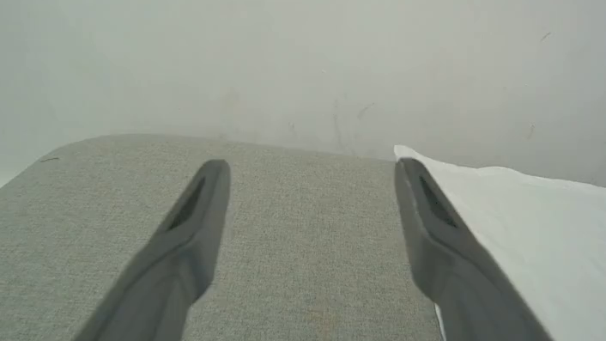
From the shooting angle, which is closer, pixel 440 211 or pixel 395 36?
pixel 440 211

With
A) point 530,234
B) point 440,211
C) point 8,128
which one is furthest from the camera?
point 8,128

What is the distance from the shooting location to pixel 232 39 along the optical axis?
21.60 inches

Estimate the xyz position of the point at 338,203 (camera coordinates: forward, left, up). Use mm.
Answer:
(361, -30, -28)

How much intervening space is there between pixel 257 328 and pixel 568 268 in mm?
225

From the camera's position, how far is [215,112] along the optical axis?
0.609 m

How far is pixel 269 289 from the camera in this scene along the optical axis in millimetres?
274

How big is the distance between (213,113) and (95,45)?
0.179 meters

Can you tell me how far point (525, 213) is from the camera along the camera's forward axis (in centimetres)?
36.5

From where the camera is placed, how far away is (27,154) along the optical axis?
0.685 m

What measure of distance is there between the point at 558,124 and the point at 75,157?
59.2 centimetres

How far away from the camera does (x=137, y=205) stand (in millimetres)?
352

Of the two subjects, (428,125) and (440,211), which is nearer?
(440,211)

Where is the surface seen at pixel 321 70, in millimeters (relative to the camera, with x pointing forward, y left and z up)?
(556, -24, 135)

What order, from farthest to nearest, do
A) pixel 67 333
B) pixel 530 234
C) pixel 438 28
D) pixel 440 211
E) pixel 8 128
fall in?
1. pixel 8 128
2. pixel 438 28
3. pixel 530 234
4. pixel 67 333
5. pixel 440 211

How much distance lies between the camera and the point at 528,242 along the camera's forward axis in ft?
1.063

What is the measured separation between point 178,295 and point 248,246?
0.229 meters

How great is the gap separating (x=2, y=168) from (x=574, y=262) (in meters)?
0.803

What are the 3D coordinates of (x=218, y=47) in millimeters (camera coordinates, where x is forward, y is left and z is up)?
(556, 112, 163)

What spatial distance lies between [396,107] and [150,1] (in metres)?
0.350

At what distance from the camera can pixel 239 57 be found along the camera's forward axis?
56.1cm

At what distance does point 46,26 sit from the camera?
1.852 feet

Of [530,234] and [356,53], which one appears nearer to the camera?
[530,234]
